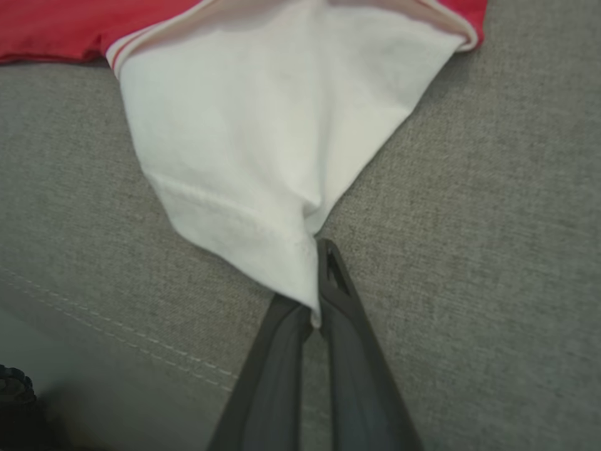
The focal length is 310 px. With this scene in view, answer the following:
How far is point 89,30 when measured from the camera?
6.06 inches

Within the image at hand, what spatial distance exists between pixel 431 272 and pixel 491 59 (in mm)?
91

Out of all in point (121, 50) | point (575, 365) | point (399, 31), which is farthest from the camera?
point (121, 50)

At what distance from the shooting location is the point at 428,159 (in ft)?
0.36

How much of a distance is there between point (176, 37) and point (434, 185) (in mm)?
120

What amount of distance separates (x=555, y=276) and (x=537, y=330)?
0.056 ft

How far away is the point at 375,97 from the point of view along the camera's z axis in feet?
0.36

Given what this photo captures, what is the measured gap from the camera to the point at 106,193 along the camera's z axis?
144mm

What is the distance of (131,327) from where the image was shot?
0.403 ft

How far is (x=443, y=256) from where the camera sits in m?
0.10

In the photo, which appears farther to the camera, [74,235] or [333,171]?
[74,235]

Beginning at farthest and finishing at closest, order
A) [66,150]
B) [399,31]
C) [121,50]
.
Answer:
1. [66,150]
2. [121,50]
3. [399,31]

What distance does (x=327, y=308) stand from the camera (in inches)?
2.95

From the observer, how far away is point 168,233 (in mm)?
128

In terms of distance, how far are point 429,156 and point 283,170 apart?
2.08 inches

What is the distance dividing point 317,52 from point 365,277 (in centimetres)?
8.4

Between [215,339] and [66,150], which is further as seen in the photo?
[66,150]

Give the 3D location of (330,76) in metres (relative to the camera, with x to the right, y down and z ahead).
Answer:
(0.011, -0.055, 0.113)

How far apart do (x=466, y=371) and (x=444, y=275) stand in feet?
0.09

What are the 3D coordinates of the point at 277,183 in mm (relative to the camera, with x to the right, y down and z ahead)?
(-8, -14, 103)

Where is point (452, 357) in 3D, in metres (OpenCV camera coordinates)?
(0.046, 0.040, 0.091)

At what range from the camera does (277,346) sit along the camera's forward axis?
6.6 cm

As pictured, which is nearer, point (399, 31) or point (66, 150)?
point (399, 31)
